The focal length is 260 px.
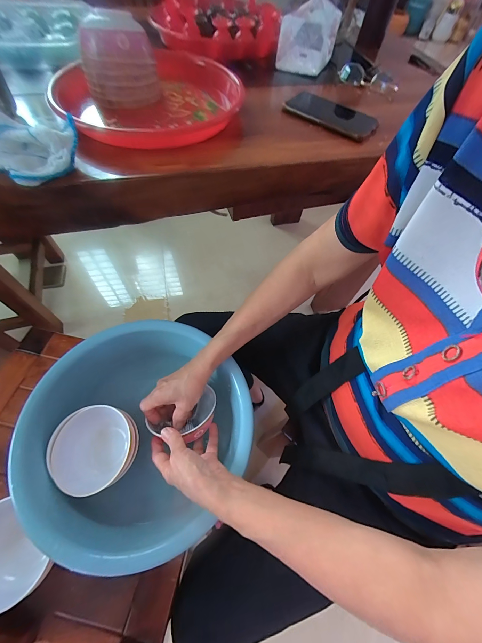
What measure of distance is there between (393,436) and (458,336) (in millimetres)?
129

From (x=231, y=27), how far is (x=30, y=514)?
3.057 ft

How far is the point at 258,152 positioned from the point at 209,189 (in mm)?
93

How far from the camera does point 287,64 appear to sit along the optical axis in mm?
569

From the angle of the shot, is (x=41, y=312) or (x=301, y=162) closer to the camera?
(x=301, y=162)

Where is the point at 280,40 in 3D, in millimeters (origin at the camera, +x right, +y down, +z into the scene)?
(83, -593, 544)

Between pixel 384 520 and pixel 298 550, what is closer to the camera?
pixel 298 550

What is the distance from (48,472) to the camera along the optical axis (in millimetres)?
356

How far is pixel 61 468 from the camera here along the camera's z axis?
14.26 inches

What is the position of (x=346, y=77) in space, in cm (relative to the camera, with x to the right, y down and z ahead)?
(23.2, -54.0, 56.9)

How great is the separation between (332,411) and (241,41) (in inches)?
30.15

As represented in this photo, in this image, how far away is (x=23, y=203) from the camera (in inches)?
12.98

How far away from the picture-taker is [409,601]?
0.637 feet

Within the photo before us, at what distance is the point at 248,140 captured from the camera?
0.399 metres

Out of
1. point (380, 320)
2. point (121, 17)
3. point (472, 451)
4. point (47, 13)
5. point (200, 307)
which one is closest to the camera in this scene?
point (472, 451)

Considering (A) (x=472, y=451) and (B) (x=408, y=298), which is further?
(B) (x=408, y=298)

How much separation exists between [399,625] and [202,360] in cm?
30.9

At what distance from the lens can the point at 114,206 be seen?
36.5 cm

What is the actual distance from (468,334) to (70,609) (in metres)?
0.589

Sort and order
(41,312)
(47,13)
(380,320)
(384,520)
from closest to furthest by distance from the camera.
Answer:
(380,320)
(384,520)
(47,13)
(41,312)

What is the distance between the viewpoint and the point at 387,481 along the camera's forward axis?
0.951 feet

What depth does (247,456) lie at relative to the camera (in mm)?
349

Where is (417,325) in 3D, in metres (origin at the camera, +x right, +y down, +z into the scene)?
(0.171, 0.004, 0.250)
